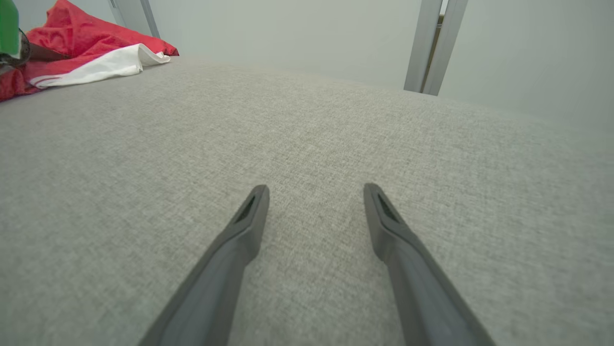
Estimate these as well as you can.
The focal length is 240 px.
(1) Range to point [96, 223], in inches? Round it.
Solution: around 4 in
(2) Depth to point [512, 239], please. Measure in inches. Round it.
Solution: around 4 in
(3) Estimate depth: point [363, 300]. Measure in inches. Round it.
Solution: around 3 in
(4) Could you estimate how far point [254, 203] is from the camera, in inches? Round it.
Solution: around 4 in
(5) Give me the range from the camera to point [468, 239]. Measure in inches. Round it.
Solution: around 4 in
